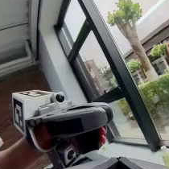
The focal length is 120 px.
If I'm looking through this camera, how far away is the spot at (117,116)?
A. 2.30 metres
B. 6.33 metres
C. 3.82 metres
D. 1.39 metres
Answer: D. 1.39 metres
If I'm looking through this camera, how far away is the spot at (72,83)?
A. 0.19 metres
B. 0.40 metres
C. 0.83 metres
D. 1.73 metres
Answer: D. 1.73 metres
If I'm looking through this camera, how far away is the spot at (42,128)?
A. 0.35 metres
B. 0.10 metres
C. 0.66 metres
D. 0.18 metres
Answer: D. 0.18 metres
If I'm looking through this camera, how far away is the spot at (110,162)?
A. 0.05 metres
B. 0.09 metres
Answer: B. 0.09 metres
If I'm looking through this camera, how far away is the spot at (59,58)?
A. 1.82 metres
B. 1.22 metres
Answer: A. 1.82 metres
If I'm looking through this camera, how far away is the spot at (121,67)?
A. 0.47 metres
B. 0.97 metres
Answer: B. 0.97 metres
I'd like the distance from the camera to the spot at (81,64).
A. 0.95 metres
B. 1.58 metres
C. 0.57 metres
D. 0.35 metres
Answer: B. 1.58 metres
